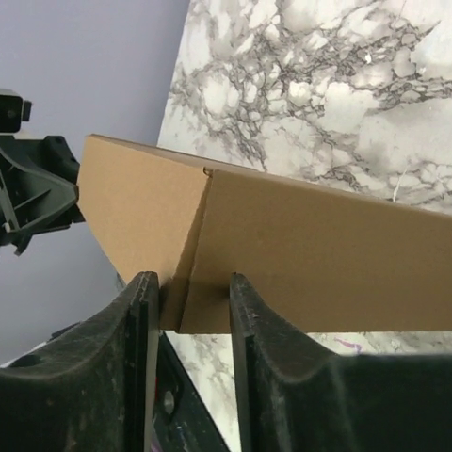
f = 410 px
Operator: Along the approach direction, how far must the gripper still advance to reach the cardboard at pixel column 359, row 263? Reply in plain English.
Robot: The cardboard is 2 cm ahead.
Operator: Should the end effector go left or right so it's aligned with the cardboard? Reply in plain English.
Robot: Right, that's it.
